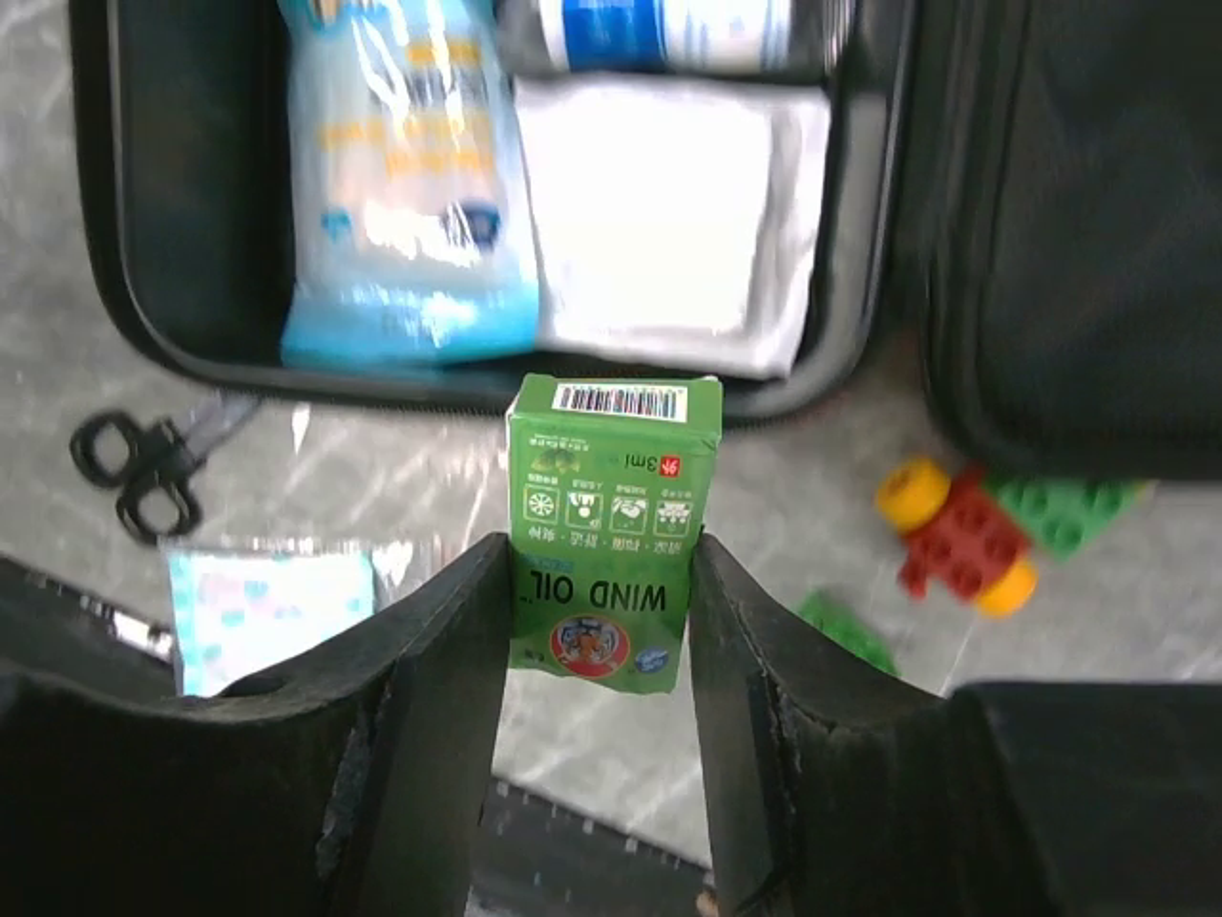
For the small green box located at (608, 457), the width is 3 centimetres.
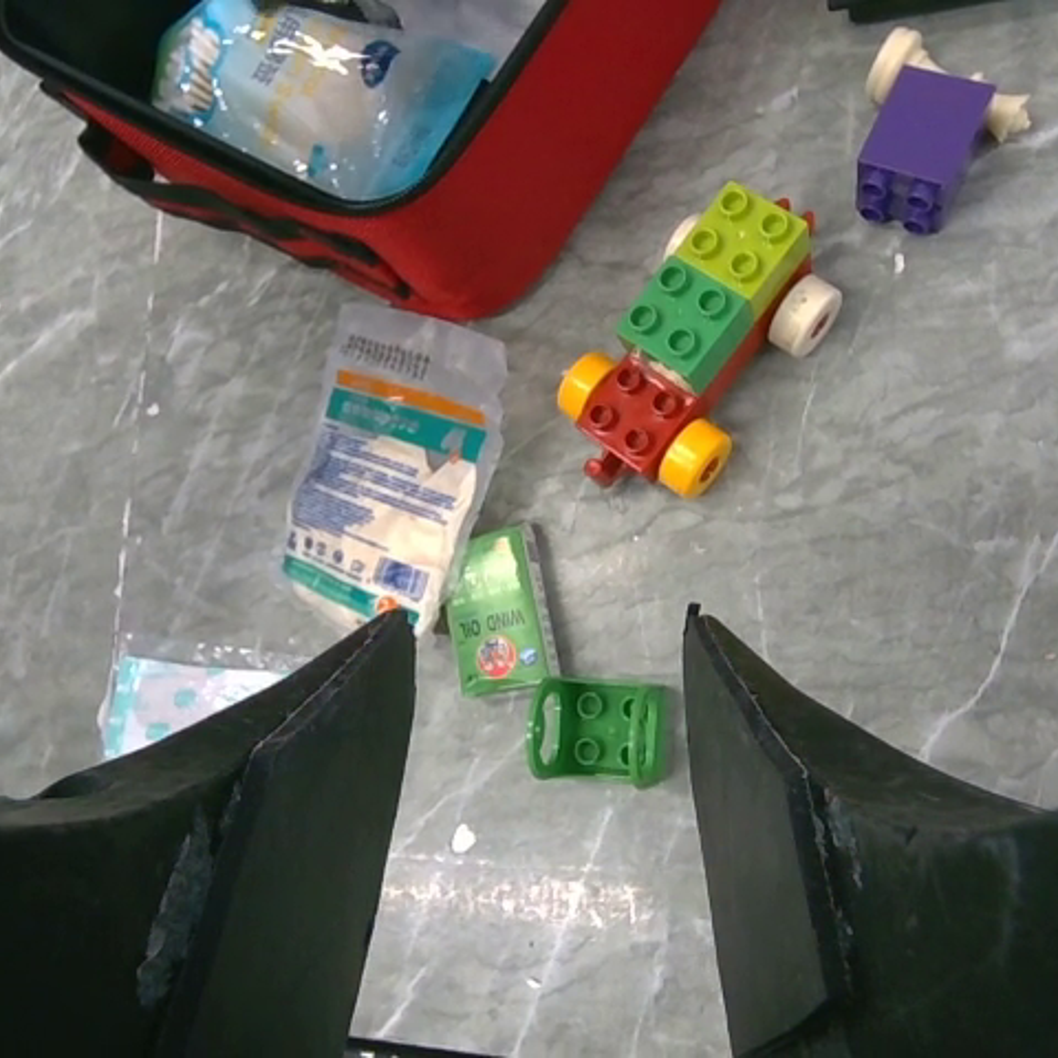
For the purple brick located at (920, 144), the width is 3 centimetres.
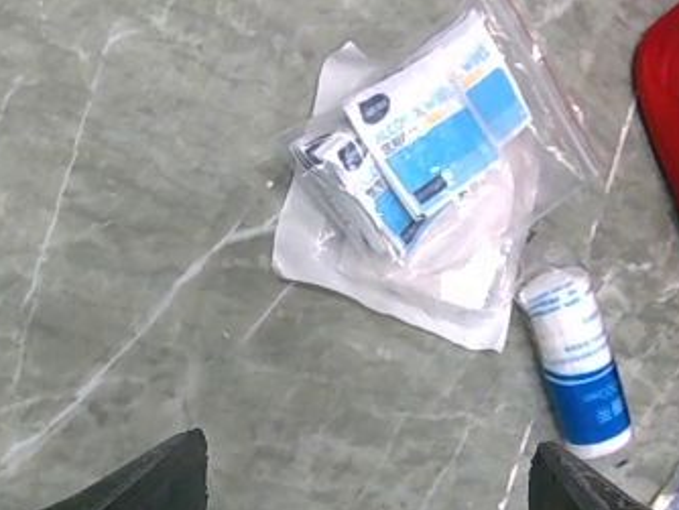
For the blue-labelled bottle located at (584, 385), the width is 3 centimetres.
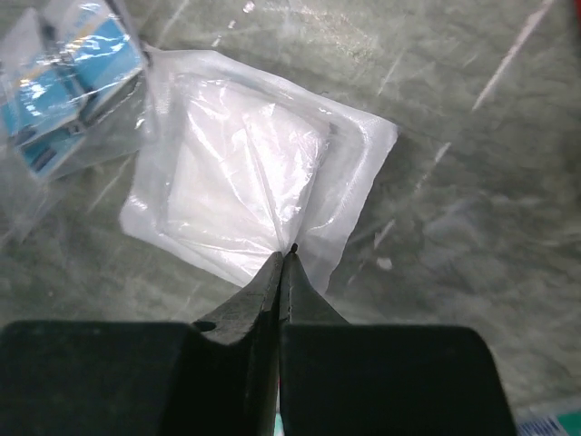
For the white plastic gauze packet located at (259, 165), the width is 10 centimetres.
